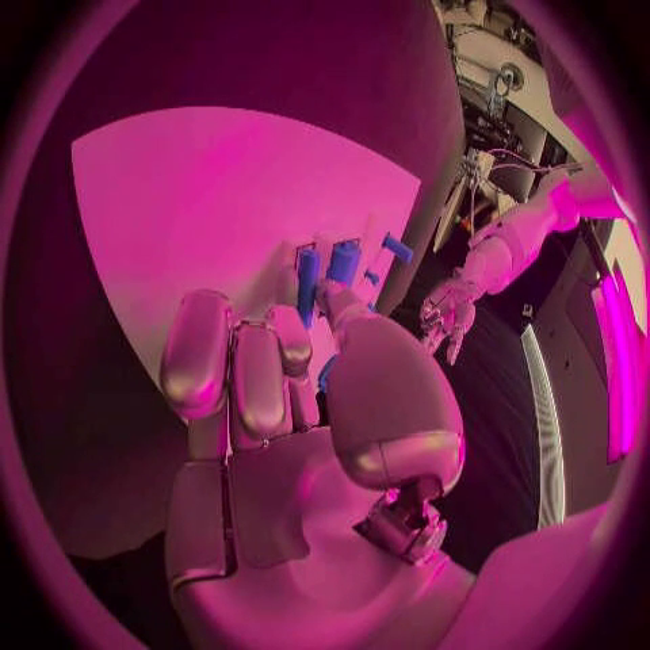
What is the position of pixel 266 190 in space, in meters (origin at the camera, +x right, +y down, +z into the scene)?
(-0.032, -0.063, 0.094)

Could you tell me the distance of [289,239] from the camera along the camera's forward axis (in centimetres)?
12.6

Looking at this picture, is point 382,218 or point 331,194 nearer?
point 331,194

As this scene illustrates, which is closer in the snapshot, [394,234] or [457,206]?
[394,234]

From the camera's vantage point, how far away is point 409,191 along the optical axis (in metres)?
0.240

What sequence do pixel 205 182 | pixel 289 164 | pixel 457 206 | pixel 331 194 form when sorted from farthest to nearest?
pixel 457 206, pixel 331 194, pixel 289 164, pixel 205 182

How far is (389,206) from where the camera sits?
0.212 m

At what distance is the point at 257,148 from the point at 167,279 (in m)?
0.073

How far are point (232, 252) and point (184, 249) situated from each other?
0.029 meters

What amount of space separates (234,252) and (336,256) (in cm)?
7.8

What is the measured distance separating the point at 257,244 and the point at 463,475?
3.991 ft

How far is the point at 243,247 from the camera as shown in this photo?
0.335ft

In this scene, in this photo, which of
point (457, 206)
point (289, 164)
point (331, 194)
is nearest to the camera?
point (289, 164)

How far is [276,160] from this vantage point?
0.290 ft

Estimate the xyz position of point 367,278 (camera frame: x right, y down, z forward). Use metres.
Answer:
(0.069, -0.055, 0.263)

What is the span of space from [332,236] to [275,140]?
0.293 ft

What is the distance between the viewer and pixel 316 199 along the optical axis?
12.5cm

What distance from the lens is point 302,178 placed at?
10.7cm

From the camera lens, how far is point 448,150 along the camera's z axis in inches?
11.64

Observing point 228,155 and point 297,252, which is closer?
point 228,155

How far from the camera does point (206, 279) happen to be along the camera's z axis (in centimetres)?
9.3

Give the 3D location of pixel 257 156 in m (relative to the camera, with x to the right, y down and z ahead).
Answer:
(-0.034, -0.073, 0.080)
